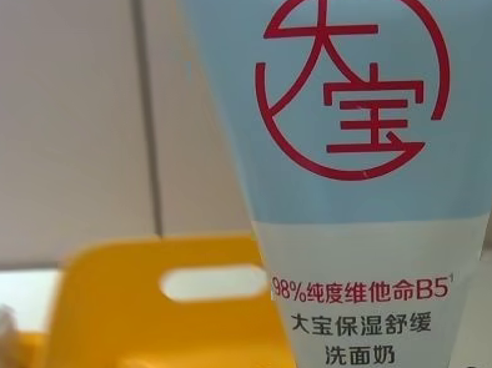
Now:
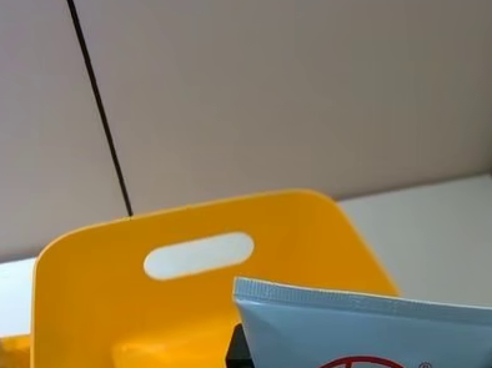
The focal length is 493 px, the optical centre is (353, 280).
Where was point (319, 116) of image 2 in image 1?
hidden
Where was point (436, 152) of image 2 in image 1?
hidden
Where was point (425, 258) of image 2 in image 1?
hidden
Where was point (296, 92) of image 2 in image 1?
hidden
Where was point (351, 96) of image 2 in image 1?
hidden
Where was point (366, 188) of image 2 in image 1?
hidden
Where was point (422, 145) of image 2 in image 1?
hidden
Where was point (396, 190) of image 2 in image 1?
hidden
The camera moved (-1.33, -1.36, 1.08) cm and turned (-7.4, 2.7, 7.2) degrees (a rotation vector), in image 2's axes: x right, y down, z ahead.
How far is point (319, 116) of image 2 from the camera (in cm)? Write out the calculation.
In image 1: hidden, so can't triangulate
Estimated depth ~ 46.1 cm
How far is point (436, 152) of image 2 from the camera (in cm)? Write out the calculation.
In image 1: hidden, so can't triangulate
Estimated depth ~ 55.6 cm
